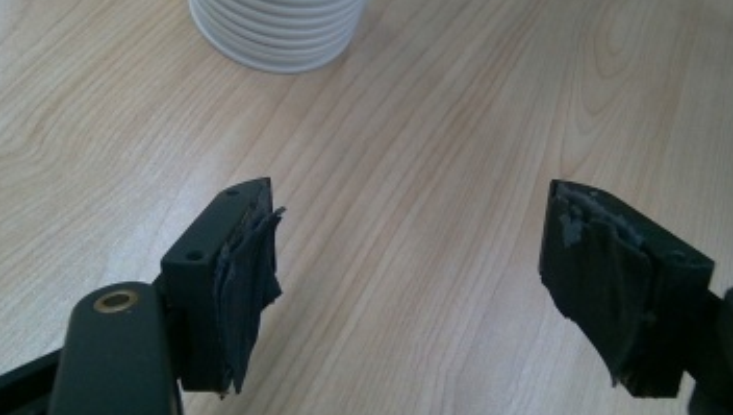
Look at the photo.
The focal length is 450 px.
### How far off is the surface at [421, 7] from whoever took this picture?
0.224 metres

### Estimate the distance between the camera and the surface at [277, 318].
0.150 metres

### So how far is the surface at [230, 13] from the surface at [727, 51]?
0.305 metres

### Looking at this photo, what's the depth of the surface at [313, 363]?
0.148 metres

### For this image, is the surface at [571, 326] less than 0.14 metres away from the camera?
no

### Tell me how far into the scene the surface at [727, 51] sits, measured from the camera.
0.284 metres

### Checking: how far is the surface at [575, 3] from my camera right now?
0.259 metres

